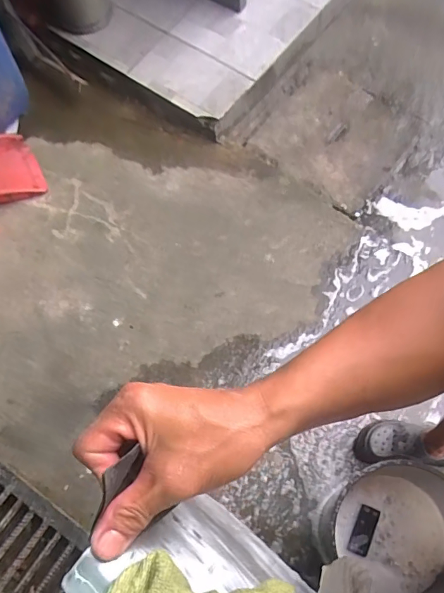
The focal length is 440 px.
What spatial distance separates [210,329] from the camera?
1.342 m

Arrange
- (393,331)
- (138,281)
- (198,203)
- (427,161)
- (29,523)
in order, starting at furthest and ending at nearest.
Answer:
(427,161) → (198,203) → (138,281) → (29,523) → (393,331)

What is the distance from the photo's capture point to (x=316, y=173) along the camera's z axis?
169.4cm

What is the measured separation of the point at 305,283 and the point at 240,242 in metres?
0.256

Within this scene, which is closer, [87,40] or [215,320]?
[215,320]

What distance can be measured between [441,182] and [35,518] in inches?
69.08

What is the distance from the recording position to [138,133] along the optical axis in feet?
5.854

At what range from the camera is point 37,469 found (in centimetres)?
115.2

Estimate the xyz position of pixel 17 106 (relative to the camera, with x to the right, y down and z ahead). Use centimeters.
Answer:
(-72.9, -64.2, 174.2)

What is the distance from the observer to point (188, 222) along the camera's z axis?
5.018 ft

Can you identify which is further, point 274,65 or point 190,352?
point 274,65

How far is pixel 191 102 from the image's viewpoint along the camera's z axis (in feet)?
5.628

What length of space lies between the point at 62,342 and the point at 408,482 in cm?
104.3

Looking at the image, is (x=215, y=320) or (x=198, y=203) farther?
(x=198, y=203)

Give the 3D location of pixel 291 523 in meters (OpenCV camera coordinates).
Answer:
(0.184, 0.603, 1.059)

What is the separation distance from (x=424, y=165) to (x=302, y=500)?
4.301 feet

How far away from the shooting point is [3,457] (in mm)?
1171

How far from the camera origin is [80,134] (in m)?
1.849

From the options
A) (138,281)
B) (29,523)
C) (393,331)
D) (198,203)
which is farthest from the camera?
(198,203)

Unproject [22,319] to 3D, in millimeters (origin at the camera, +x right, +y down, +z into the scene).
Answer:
(-623, 89, 1386)

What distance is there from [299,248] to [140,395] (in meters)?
1.280

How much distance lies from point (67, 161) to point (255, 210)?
27.41 inches

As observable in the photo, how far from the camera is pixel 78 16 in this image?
1.890 metres
